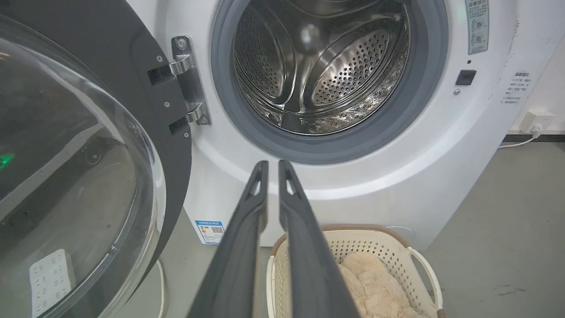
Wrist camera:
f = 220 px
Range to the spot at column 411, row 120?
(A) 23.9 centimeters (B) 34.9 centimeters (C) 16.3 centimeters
B
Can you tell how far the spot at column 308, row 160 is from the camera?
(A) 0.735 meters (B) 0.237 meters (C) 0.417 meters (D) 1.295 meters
C
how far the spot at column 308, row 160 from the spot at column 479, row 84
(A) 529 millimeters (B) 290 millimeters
B
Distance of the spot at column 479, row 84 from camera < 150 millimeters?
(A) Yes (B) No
B
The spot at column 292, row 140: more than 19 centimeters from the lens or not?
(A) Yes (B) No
A
